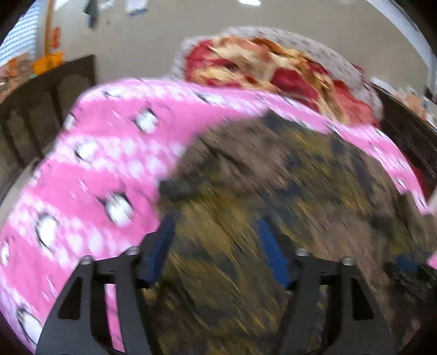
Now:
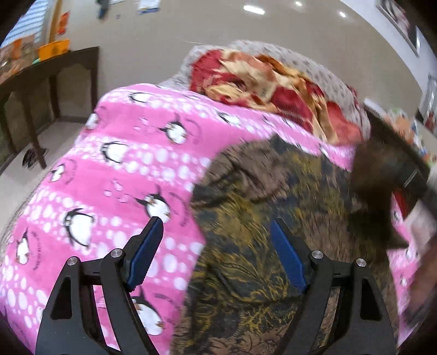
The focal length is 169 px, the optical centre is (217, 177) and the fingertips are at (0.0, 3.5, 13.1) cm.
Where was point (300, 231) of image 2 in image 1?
[303, 229]
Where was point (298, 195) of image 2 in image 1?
[302, 183]
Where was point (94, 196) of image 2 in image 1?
[62, 199]
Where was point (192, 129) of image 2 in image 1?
[165, 116]
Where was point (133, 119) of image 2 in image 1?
[106, 114]
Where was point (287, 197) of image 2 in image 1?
[287, 185]
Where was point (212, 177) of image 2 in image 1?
[185, 168]
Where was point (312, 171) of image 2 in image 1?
[321, 152]
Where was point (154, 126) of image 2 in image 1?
[126, 119]
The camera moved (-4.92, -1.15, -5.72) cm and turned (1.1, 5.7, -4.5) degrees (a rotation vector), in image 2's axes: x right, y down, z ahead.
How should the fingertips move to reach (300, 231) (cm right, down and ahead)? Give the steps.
In image 1: (303, 229)
Lens distortion: too large to triangulate
Depth ≈ 21.8 cm
Right of the camera ≈ 12.1 cm
Down from the camera ≈ 7.8 cm
From the fingertips = (right, down, depth) - fingertips = (12.1, 7.8, 21.8) - (0.0, 3.5, 13.1) = (12.1, 4.3, 8.7) cm
Between the fingers? no
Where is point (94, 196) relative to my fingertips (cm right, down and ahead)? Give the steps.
In image 1: (62, 199)
Lens distortion: too large to triangulate
Depth ≈ 18.5 cm
Right of the camera ≈ -16.9 cm
Down from the camera ≈ 2.6 cm
From the fingertips = (right, down, depth) - fingertips = (-16.9, 2.6, 18.5) - (0.0, 3.5, 13.1) = (-16.9, -0.9, 5.4) cm
Between the fingers? no
